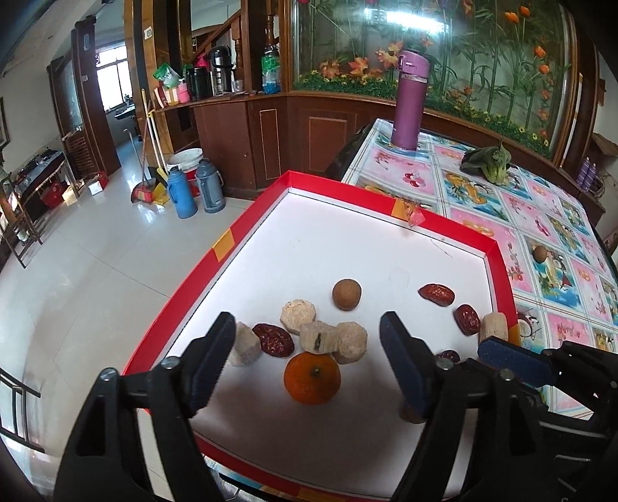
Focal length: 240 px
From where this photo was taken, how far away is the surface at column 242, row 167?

144 cm

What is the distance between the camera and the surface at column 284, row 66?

104 cm

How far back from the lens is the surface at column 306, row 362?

12 cm

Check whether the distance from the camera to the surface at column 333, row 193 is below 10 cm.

no

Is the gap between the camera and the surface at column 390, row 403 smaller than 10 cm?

no

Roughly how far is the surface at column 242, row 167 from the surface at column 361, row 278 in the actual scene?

145 cm

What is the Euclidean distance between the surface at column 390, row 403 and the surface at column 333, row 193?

21 cm

